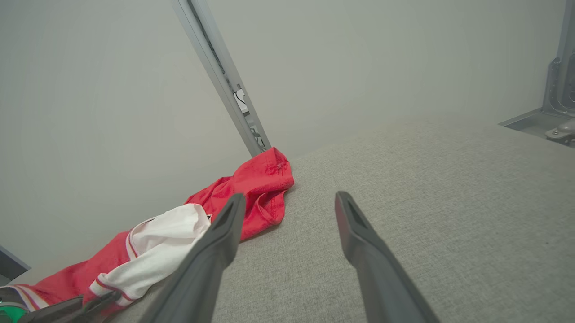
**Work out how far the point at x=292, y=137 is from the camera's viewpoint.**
about 68.5cm

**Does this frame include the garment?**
yes

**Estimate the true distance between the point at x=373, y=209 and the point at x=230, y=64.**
about 54.6cm

